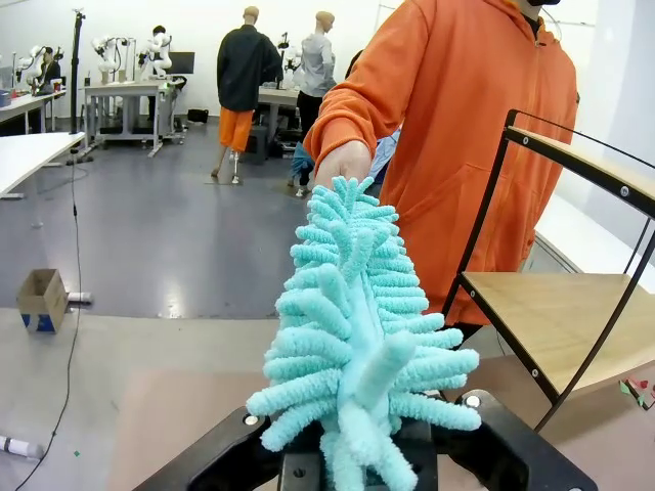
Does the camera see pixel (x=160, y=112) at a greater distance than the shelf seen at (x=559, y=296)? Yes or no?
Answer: yes
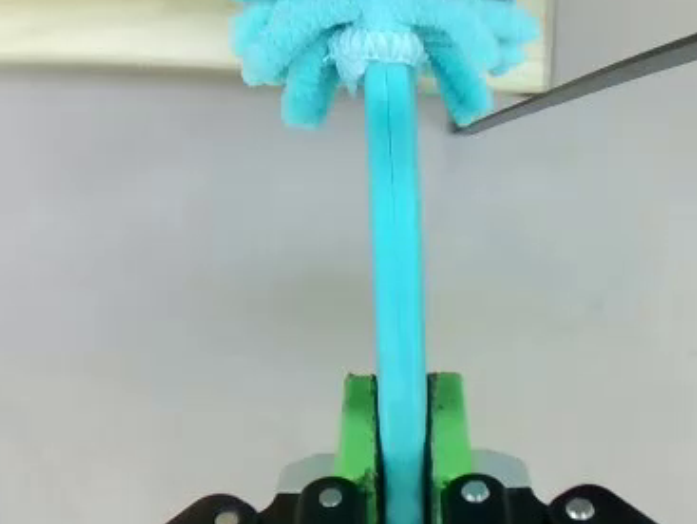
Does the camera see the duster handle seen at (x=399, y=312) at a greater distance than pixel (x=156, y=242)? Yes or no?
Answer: no
